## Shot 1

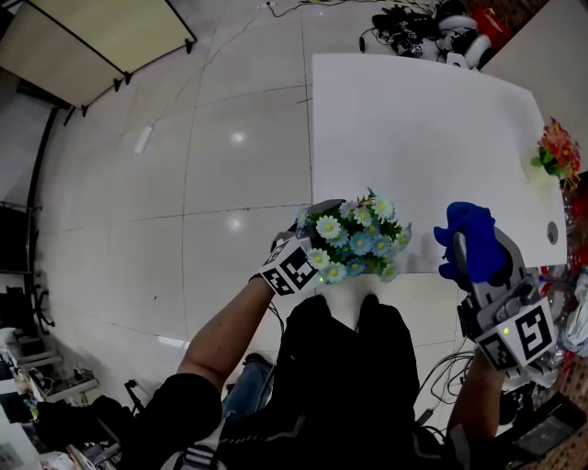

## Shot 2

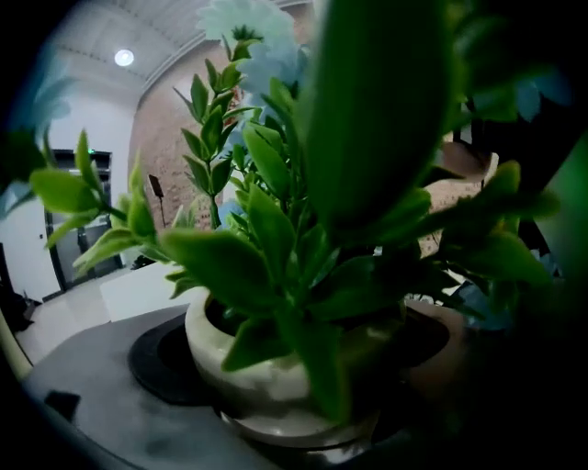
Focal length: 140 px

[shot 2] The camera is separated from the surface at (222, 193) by 1.67 meters.
